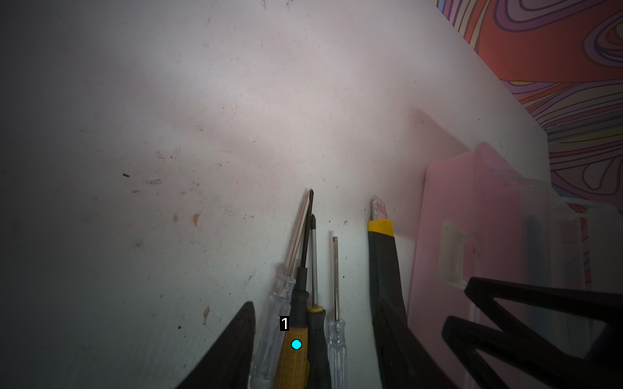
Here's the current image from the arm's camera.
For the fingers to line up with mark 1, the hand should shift 12 millimeters left.
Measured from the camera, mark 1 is 165 millimeters away.
